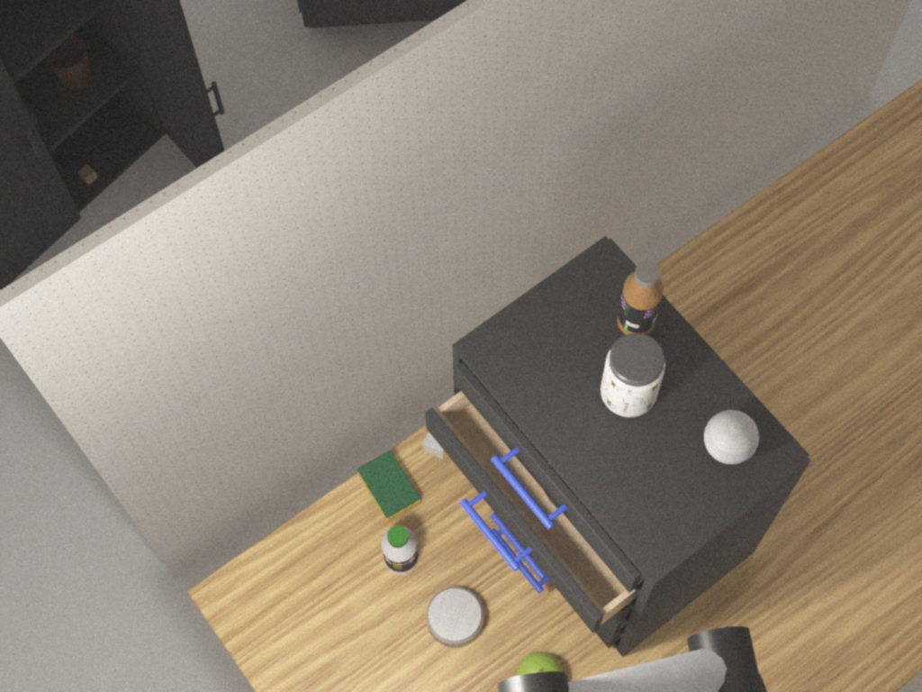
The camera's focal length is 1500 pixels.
3D dist the ball at <731, 437> to the jar at <632, 375> (m): 0.15
camera-to-bottle at <400, 550> distance (m): 2.17
camera-to-can at <455, 616> distance (m): 2.20
the ball at <731, 437> camera distance (m): 1.82
pixel <698, 590> depth estimate (m): 2.18
sensor-to-pixel <849, 605> distance (m): 2.24
distance from camera to the jar at <632, 375> (m): 1.80
pixel <624, 153> z-depth (m): 2.76
